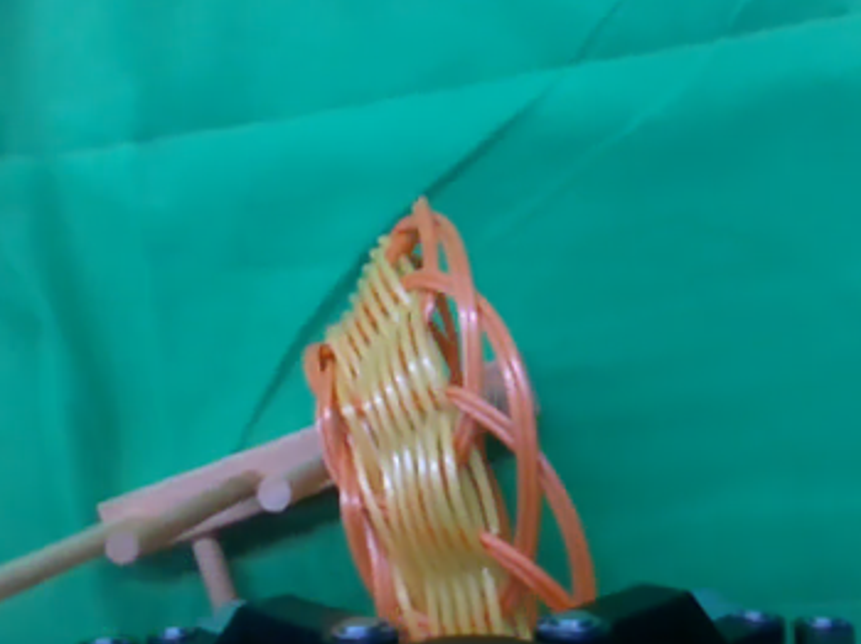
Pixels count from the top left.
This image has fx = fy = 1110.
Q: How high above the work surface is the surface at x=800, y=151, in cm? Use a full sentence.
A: Relative to the work surface, the height of the surface at x=800, y=151 is 0.0 centimetres.
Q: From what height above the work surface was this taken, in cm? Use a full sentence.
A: The lens's height over the work surface is 36.2 centimetres.
